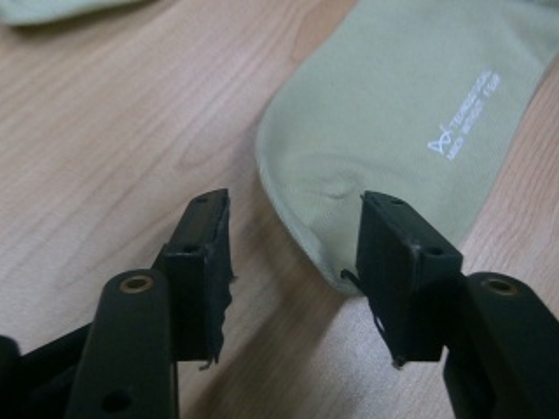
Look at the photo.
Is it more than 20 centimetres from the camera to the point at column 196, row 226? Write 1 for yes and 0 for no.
0

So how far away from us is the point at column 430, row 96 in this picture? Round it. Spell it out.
Fourteen centimetres.

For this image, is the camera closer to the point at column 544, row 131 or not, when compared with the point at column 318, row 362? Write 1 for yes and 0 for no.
0

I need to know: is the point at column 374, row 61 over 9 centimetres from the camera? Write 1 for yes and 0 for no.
1

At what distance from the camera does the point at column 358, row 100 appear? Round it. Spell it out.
Fourteen centimetres.

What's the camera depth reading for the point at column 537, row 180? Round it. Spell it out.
Fourteen centimetres.

